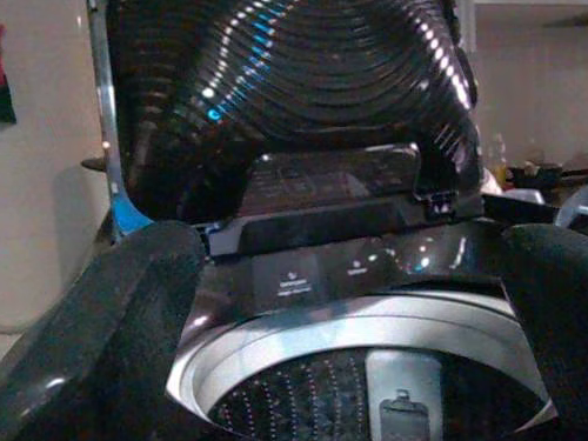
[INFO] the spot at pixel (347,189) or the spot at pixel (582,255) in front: The spot at pixel (582,255).
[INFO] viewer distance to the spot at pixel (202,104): 0.502m.
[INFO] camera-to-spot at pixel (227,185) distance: 0.546m.
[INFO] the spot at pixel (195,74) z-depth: 0.496m.
